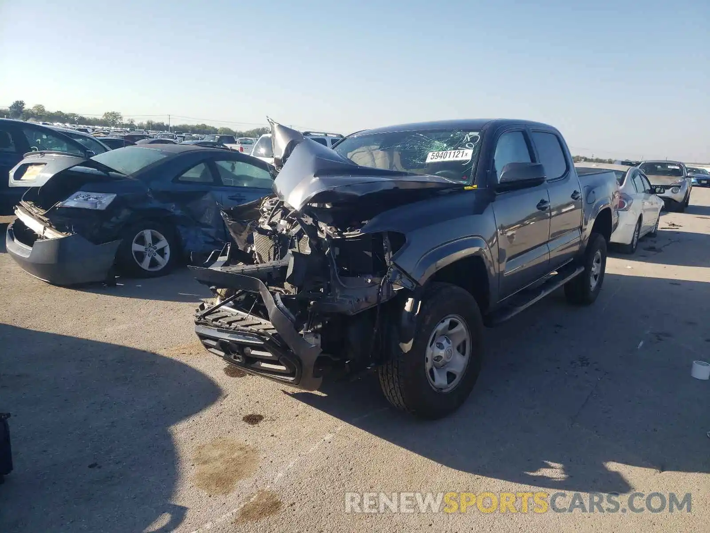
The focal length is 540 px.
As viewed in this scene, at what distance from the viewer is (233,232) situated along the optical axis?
431 cm

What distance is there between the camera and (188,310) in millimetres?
5836

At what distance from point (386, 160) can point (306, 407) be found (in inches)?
86.2

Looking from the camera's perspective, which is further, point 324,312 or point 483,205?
point 483,205

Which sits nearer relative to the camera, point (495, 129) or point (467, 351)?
point (467, 351)

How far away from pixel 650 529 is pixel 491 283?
1.89 meters

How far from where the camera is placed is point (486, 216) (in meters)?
4.04

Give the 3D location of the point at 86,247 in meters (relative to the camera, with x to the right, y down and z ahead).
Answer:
(-2.95, -0.21, 5.98)

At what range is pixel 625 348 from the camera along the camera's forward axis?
528 cm

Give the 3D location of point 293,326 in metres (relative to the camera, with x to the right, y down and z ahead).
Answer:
(-0.35, 0.34, 3.10)

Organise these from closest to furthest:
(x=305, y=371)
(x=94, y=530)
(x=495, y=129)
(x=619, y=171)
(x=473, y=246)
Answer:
(x=94, y=530) → (x=305, y=371) → (x=473, y=246) → (x=495, y=129) → (x=619, y=171)

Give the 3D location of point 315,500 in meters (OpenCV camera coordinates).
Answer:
(-0.21, 1.26, 2.93)

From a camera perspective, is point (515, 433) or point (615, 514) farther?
point (515, 433)

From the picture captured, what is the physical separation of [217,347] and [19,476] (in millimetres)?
1294

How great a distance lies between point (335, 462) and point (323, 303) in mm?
982

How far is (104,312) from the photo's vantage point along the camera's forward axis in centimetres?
565

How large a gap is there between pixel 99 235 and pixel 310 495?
4.50 meters

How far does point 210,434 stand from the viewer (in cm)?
354

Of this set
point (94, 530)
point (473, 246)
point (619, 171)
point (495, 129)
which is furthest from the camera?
point (619, 171)

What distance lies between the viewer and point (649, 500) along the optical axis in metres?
2.99

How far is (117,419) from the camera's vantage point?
366 cm

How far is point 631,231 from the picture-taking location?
9844 mm

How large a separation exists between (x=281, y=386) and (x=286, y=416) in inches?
18.4
